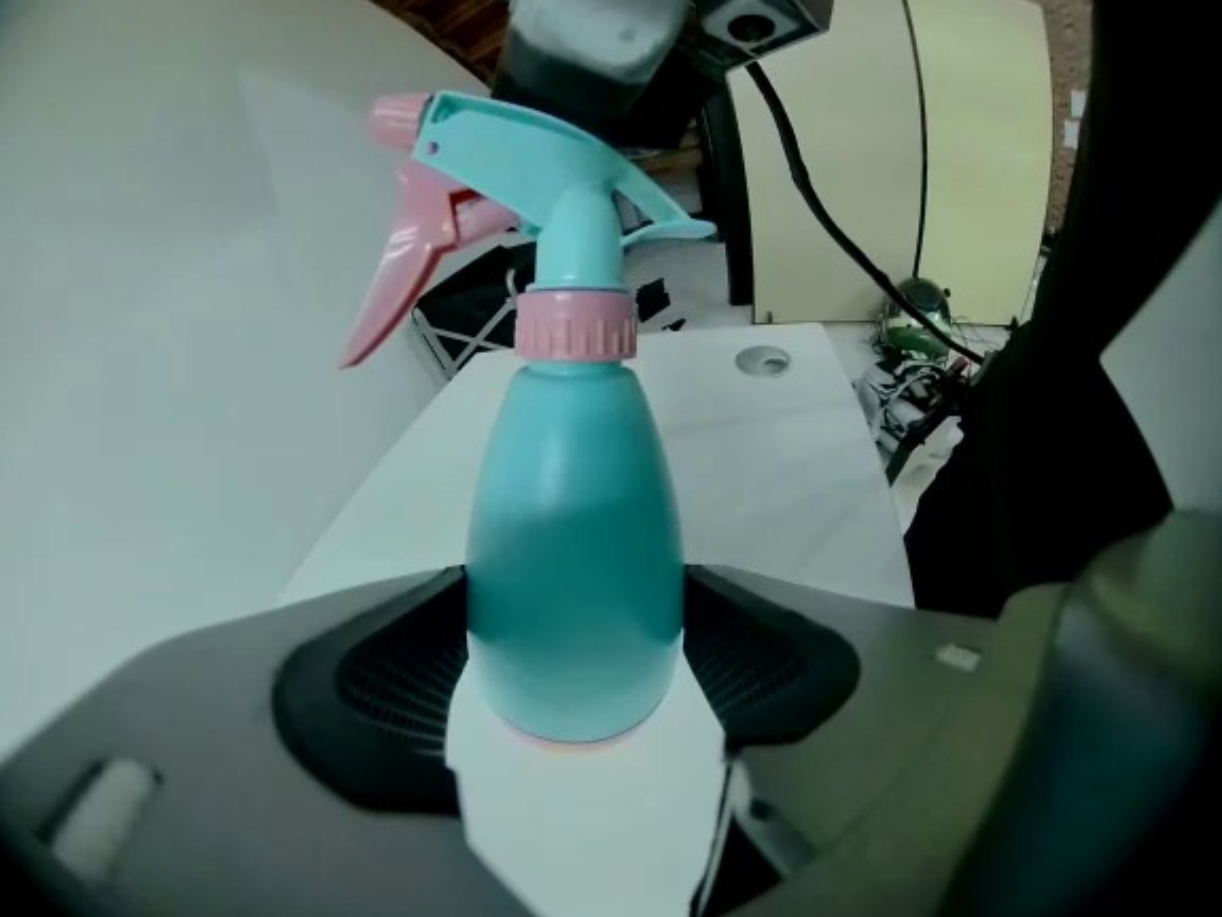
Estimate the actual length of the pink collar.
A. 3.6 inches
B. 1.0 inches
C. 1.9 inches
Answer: B
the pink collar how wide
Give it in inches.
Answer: 0.6 inches
